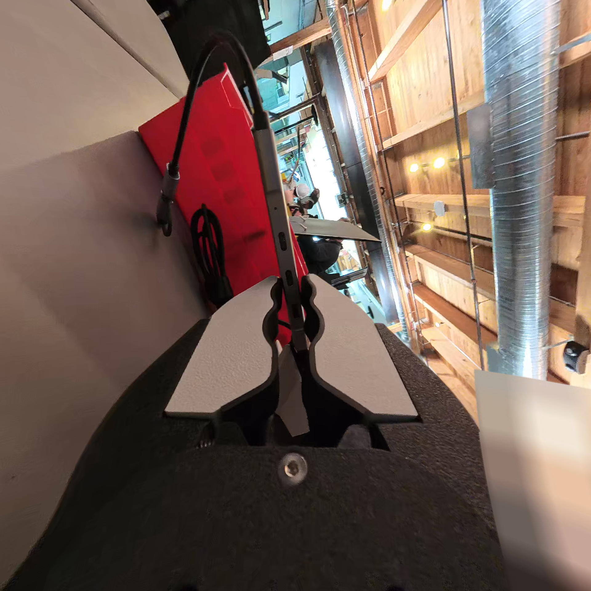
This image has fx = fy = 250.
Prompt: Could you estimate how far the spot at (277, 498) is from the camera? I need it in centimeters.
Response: approx. 4.5 cm

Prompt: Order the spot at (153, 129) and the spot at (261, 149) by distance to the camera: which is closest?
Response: the spot at (261, 149)

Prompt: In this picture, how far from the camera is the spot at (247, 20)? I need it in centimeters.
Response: approx. 103.3 cm

